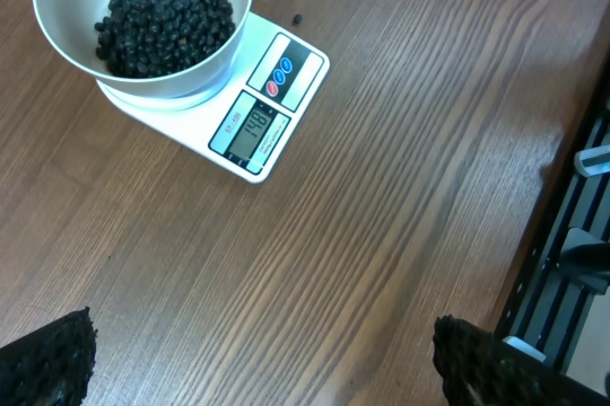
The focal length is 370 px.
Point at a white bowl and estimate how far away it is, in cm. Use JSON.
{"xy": [67, 17], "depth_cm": 29.6}
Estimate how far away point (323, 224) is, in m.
0.356
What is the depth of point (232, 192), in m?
0.357
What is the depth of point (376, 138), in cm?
37.4
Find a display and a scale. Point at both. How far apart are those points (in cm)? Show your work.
Display: pixel (258, 120), depth ≈ 35.2 cm
Scale: pixel (233, 122), depth ≈ 34.6 cm
Gap across the image ≈ 2.3 cm
Depth gap = 35.2 − 34.6 = 0.6 cm
Total distance = √(gap across the image² + depth gap²) = √(2.3² + 0.6²) = 2.4 cm
